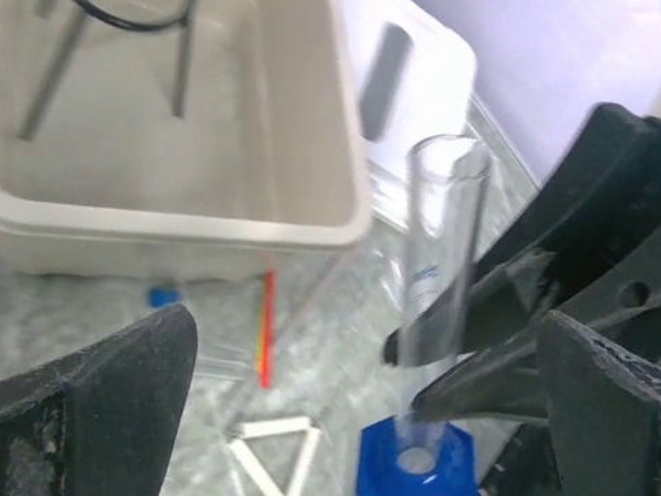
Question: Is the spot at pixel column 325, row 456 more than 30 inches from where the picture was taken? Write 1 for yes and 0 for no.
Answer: 0

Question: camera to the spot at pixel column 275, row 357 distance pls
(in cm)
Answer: Around 45.9 centimetres.

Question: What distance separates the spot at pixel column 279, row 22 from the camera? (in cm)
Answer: Around 48.0 centimetres.

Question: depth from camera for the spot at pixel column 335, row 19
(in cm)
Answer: Around 41.1 centimetres.

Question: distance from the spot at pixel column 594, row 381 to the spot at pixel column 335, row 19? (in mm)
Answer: Around 361 millimetres.

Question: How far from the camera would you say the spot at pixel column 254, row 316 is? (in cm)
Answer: Around 46.3 centimetres.

